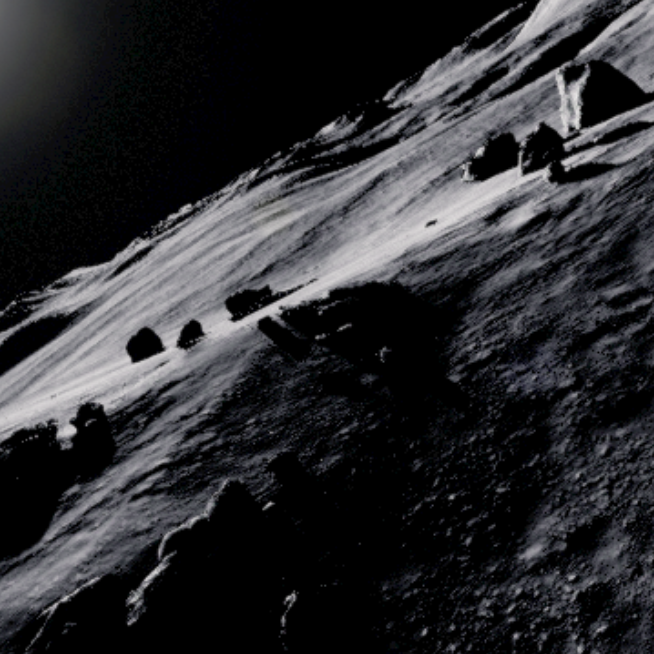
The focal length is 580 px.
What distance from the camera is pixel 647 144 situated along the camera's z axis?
18095 mm

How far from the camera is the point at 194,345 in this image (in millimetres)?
20624

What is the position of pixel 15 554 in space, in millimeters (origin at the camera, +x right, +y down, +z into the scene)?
(-6470, 4707, 13450)

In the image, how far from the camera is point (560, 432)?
8880 mm

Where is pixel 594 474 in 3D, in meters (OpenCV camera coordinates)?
(3.73, 2.01, 7.94)

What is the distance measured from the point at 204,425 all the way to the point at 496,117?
65.0 meters

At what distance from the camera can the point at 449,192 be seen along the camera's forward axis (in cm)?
4950

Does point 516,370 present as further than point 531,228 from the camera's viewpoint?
No

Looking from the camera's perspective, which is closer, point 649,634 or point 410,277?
point 649,634

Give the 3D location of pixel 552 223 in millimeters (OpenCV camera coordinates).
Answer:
(6506, -3016, 15958)

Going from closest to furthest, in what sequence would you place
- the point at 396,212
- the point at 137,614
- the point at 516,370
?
the point at 137,614
the point at 516,370
the point at 396,212

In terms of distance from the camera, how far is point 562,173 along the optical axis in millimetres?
19480

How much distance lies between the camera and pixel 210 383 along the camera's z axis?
650 inches

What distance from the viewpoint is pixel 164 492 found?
12293mm

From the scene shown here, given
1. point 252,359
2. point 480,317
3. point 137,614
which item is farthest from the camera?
point 252,359

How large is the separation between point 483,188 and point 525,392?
30252mm

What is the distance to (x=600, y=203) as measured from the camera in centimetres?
1541

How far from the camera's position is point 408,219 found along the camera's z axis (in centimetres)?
4938

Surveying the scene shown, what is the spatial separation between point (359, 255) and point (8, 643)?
93.5ft

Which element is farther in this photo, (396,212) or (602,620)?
(396,212)

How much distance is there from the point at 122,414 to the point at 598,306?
13.7m

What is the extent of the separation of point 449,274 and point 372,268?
5.05 m

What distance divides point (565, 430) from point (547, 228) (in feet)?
28.3
